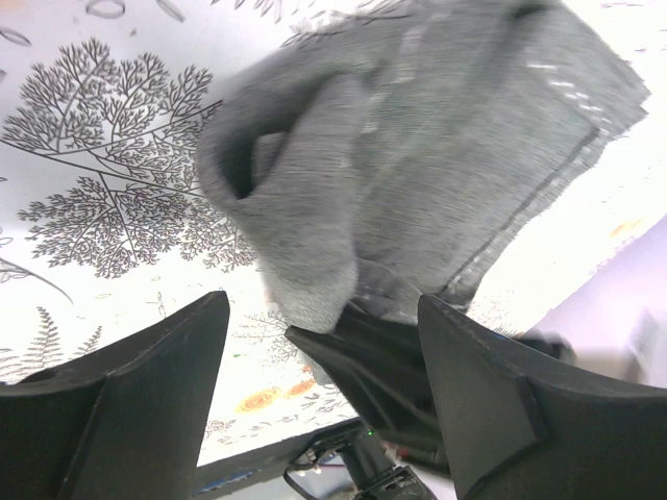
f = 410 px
is the camera less than 0.11 metres away from the surface at (370,141) -> no
What distance separates the surface at (589,320) from the camera? -> 0.615 metres
Could you work out the distance between the surface at (427,253) and the surface at (620,257)? -> 0.485 metres
What's the additional depth of the surface at (620,257) compared with the surface at (69,157)? -> 0.464 metres
